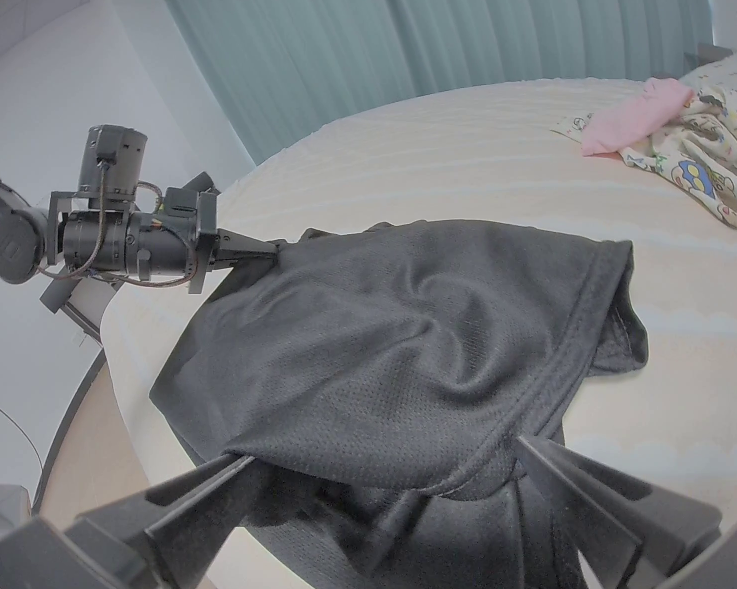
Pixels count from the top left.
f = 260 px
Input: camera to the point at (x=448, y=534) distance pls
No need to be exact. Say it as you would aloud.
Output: seven centimetres
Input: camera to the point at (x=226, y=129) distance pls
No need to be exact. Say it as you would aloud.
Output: one hundred ninety-seven centimetres
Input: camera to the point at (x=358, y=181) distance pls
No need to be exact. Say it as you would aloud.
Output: thirty-eight centimetres
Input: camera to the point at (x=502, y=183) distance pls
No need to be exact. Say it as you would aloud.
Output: twenty-three centimetres
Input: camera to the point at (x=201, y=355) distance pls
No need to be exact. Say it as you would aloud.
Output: nineteen centimetres
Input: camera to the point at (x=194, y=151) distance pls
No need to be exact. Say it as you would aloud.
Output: one hundred eighty-two centimetres
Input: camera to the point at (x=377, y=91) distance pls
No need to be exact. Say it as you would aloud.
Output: one hundred thirty-eight centimetres
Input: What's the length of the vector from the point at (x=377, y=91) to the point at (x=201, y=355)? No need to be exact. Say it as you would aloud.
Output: one hundred seventy-eight centimetres
